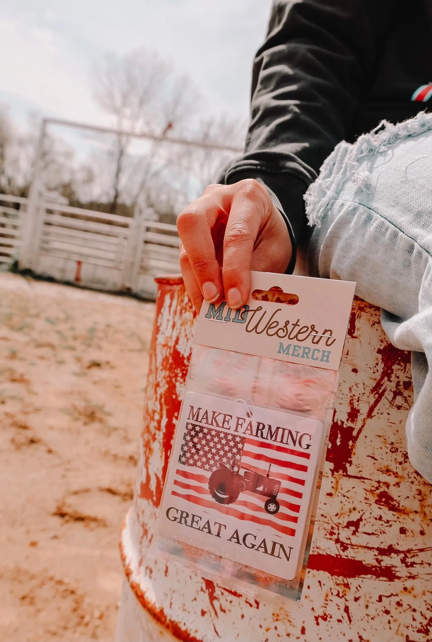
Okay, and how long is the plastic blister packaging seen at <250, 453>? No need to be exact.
~7 in
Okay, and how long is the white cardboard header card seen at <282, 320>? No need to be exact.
~3 in
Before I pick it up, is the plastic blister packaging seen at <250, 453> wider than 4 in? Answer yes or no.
no
